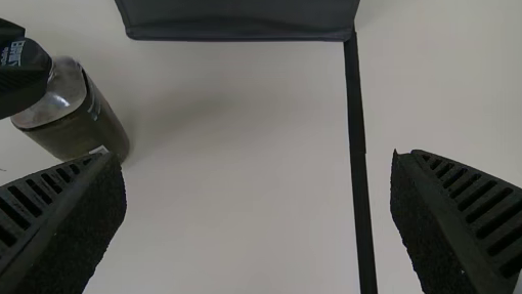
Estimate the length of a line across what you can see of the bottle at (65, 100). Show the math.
True size ≈ 6.4 cm
Edges: (24, 132), (92, 81)
Apparent size = √((92 − 24)² + (132 − 81)²) = 85 px
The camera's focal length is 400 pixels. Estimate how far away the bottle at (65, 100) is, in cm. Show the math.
Depth = focal length × true size / apparent size = 400 × 6.4 / 85 = 30.1 cm
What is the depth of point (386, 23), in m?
0.56
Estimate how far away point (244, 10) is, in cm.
48.3
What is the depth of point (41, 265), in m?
0.07
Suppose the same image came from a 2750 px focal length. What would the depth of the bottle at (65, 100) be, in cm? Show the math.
Depth = focal length × true size / apparent size = 2750 × 6.4 / 85 = 207.1 cm
